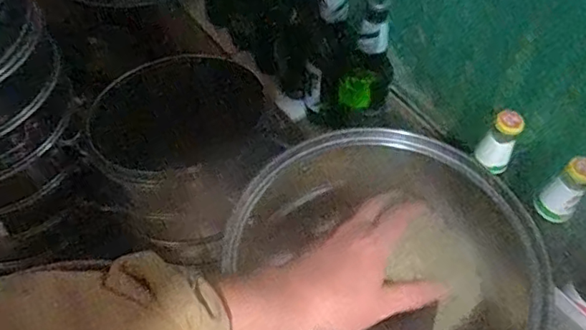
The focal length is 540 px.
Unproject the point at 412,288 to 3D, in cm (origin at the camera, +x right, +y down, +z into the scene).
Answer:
(9.8, 10.1, 44.3)

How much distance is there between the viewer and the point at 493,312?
0.58 metres

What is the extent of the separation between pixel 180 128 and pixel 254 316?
43.3 centimetres

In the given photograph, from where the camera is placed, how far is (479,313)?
0.59m

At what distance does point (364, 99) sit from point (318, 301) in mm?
428

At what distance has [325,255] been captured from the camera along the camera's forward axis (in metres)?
0.43

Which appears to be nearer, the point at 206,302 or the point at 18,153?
the point at 206,302

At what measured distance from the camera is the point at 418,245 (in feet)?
1.55

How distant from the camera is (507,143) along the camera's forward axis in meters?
0.56

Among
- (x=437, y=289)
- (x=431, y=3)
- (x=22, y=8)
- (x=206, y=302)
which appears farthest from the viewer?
(x=431, y=3)

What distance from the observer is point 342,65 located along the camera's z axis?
30.14 inches

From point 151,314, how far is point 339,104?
1.666ft

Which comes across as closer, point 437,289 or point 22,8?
point 437,289

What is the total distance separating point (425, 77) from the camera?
2.426ft

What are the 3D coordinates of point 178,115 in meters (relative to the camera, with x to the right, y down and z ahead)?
(-0.165, -0.071, 0.783)

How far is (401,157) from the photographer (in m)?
0.64

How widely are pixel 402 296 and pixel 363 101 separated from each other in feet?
1.31

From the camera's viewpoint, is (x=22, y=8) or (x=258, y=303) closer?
(x=258, y=303)

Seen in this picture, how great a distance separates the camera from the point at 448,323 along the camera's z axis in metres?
0.59

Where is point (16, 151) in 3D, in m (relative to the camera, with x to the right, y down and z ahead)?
(-0.318, -0.016, 0.622)

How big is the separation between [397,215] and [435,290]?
72 millimetres

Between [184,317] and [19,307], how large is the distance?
0.10 m

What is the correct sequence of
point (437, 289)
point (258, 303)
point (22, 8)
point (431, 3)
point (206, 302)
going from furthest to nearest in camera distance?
point (431, 3) > point (22, 8) > point (437, 289) > point (258, 303) > point (206, 302)
